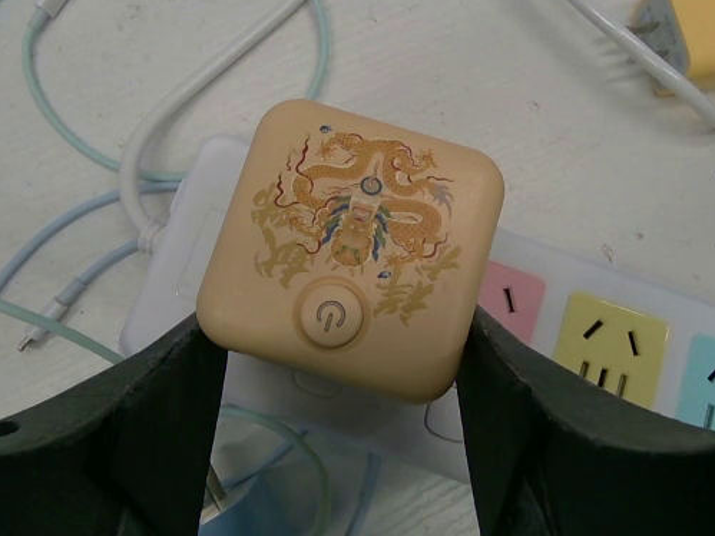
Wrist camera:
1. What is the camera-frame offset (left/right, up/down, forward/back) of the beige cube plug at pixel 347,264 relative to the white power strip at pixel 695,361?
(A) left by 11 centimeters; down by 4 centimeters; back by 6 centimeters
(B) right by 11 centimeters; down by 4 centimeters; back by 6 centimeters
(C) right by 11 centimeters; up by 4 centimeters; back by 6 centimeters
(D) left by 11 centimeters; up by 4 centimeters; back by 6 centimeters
(D)
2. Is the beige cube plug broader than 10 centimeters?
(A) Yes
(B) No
(B)
